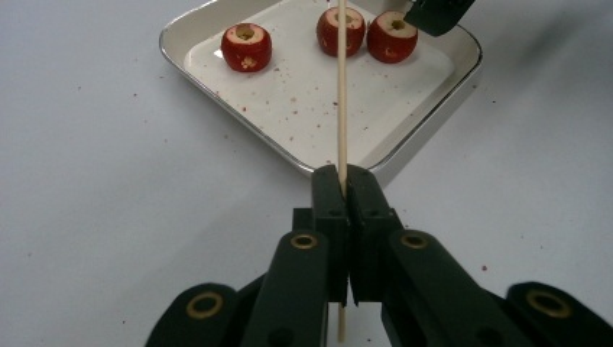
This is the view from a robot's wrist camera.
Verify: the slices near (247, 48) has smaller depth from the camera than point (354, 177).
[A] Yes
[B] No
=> [B] No
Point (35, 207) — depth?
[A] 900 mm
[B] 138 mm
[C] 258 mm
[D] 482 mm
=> [B] 138 mm
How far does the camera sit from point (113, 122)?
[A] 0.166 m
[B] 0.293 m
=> [A] 0.166 m
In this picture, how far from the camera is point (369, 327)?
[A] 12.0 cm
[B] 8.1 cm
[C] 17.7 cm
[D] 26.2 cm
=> [A] 12.0 cm
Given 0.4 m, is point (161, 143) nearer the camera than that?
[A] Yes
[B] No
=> [A] Yes
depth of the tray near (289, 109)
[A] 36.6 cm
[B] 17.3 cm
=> [B] 17.3 cm
